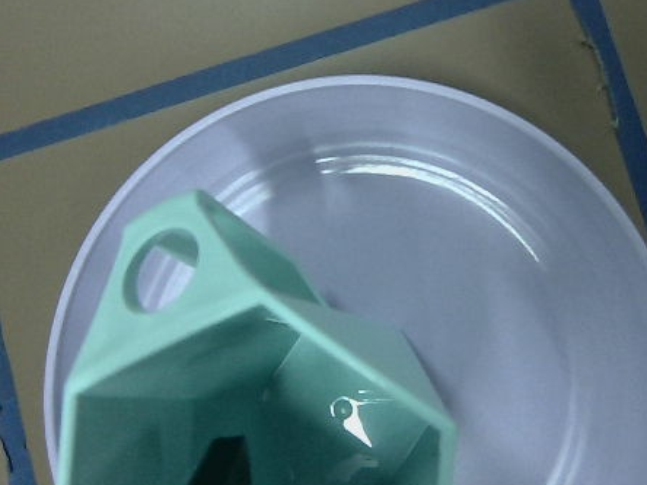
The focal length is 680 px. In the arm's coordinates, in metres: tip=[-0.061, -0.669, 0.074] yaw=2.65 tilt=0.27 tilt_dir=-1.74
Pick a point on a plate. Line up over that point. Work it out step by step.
Plate: at (432, 211)
Spot straight below the gripper: (455, 407)
Error right in the picture ~ -0.006 m
Error up in the picture ~ 0.065 m
Picture right, in the arm's axes = (cos(yaw), sin(yaw)) = (cos(2.65), sin(2.65)) = (-0.882, 0.472)
Picture up, in the arm's axes = (-sin(yaw), cos(yaw)) = (-0.472, -0.882)
Move = error right * picture right + error up * picture up = -0.006 * (-0.882, 0.472) + 0.065 * (-0.472, -0.882) = (-0.025, -0.060) m
Target = tip + move = (-0.061, -0.669) + (-0.025, -0.060) = (-0.086, -0.729) m
Length of the move = sqrt((-0.025)**2 + (-0.060)**2) = 0.065 m
Lined up already (within 0.02 m)? 0.065 >= 0.02, so no
